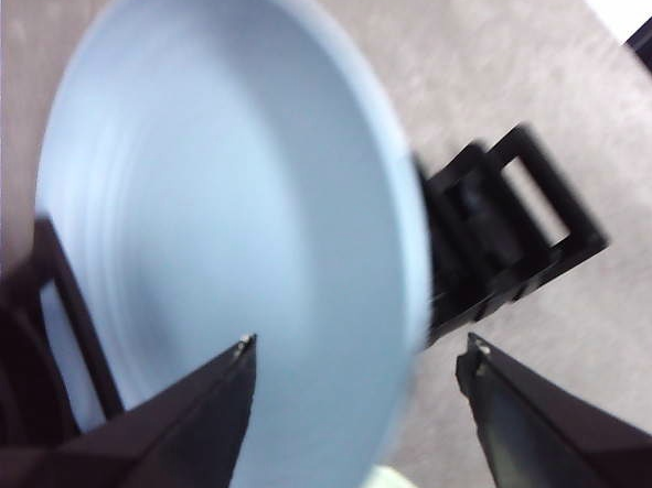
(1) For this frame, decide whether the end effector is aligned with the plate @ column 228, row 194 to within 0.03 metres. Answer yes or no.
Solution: No.
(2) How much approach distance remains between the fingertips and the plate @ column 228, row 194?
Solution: 8.0 centimetres.
